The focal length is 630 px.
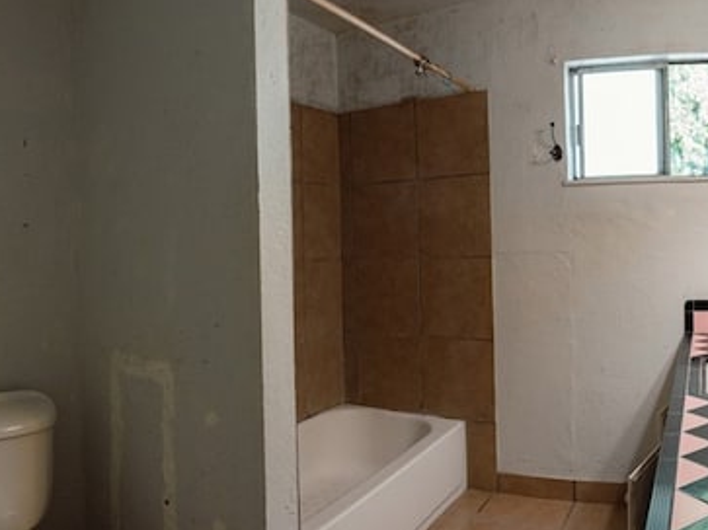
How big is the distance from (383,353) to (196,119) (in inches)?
82.8

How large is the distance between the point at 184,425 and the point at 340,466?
1.81 m

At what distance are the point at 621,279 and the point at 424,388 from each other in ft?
3.57

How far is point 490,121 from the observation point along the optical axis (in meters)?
3.09

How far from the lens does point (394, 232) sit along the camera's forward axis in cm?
333

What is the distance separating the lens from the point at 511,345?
3.12 metres

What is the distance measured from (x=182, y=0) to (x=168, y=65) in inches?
6.6

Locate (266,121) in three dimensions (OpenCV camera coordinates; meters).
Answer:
(-0.20, -0.33, 1.44)

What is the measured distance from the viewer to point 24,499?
178cm

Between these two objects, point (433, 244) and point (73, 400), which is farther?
point (433, 244)

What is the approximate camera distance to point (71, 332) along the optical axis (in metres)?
2.12

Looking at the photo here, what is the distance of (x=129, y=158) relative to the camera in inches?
71.6

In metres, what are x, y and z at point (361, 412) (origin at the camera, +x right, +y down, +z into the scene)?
(0.03, 0.78, 3.42)

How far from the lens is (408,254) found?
10.8ft

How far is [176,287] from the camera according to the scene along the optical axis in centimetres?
165

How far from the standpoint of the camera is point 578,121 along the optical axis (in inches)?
120

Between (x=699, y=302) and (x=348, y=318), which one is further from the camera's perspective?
(x=348, y=318)

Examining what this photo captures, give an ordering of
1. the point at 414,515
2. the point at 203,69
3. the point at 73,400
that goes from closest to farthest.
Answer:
the point at 203,69 < the point at 73,400 < the point at 414,515

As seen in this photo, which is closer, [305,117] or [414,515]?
[414,515]

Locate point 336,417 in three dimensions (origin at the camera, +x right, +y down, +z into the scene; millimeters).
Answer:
(-99, 803, 3372)

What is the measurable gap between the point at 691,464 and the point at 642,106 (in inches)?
80.7

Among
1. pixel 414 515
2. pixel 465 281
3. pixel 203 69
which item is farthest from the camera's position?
pixel 465 281

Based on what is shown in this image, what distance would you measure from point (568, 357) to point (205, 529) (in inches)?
78.6
